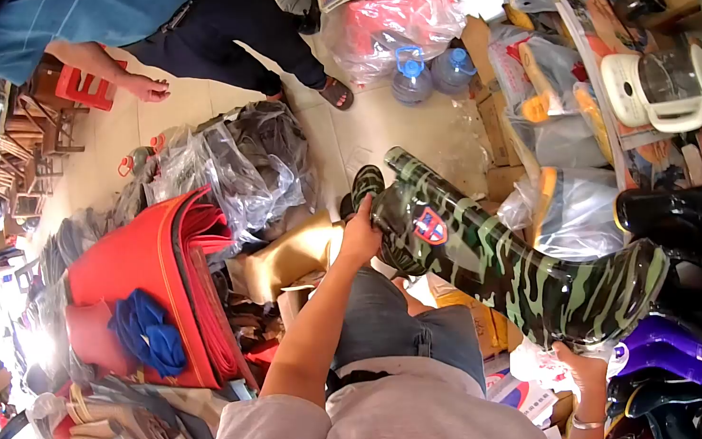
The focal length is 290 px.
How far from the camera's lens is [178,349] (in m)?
0.516

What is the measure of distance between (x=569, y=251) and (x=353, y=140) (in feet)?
3.122

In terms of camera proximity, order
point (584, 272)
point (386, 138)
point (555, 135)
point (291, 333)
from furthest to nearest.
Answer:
point (386, 138), point (555, 135), point (291, 333), point (584, 272)

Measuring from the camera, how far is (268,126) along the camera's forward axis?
0.966 m

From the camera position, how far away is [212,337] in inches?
23.15

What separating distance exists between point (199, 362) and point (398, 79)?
108.8 cm

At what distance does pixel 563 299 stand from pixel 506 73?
2.275ft

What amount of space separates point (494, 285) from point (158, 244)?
2.201 feet

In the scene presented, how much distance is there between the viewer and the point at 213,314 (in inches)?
24.43

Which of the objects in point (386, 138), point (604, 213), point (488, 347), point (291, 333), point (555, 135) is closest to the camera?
point (291, 333)

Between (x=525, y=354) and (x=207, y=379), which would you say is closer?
(x=525, y=354)

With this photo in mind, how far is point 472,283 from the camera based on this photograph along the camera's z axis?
40.7 centimetres

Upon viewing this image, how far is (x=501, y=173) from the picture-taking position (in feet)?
3.192

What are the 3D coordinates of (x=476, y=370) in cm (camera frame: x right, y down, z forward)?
(24.1, 29.3, 47.5)

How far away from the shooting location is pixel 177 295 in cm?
55.4

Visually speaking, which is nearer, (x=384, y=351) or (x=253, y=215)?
(x=384, y=351)

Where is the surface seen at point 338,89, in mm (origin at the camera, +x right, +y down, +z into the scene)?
(-63, -562, 1171)

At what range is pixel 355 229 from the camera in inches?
18.80

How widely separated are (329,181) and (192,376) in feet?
3.112

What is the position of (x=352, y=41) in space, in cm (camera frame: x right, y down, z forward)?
(-0.9, -57.8, 81.7)

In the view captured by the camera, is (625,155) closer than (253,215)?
Yes

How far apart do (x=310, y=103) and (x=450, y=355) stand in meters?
1.124

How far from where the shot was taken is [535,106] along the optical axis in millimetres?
645
